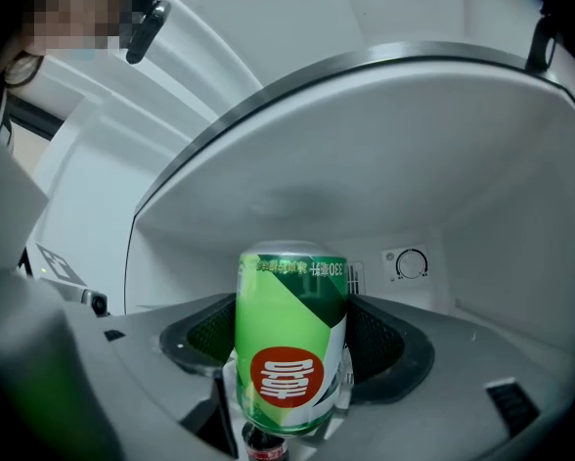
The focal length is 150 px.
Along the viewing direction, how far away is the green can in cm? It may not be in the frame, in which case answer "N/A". 5.6cm
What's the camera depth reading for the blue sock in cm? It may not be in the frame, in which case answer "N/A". N/A
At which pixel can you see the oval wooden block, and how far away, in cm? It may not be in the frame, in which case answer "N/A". N/A
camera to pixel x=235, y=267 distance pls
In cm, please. 27.6cm
